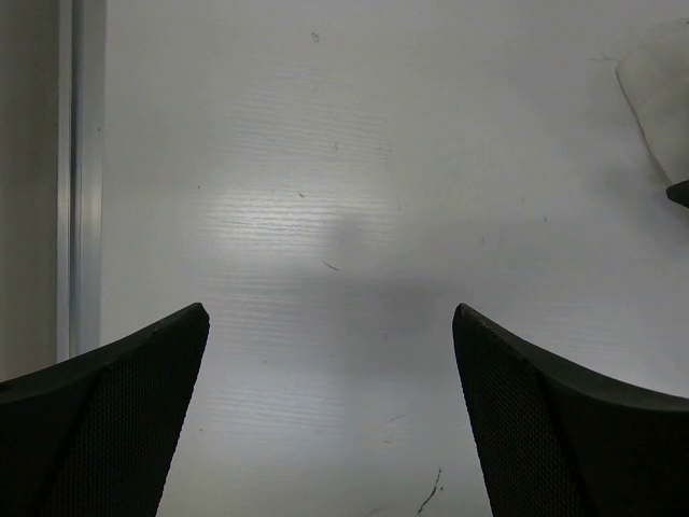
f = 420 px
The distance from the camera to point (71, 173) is 32.9 centimetres.
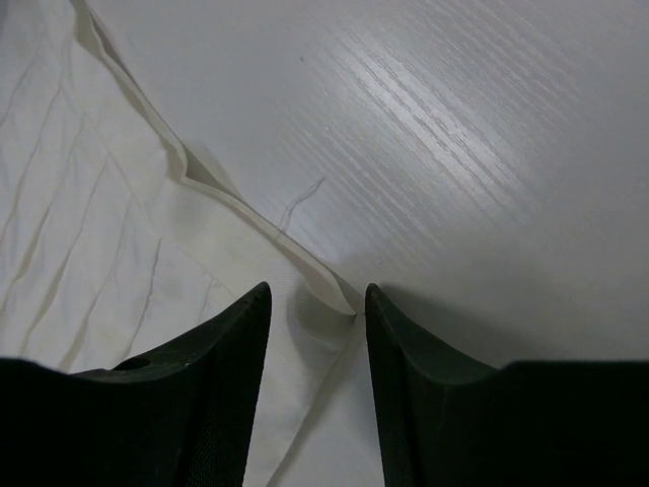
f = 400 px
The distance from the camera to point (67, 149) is 24.9 centimetres.
